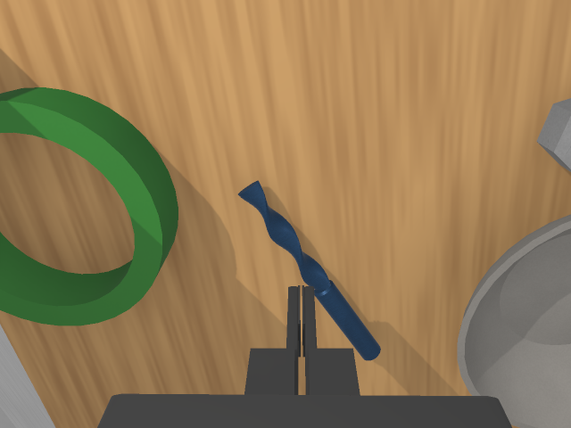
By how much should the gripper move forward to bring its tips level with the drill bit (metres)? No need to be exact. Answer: 0.02
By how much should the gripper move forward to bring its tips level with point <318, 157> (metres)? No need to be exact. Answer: 0.03
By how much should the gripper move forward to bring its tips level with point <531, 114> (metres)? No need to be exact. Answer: 0.03
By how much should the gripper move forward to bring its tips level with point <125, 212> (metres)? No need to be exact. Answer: 0.03
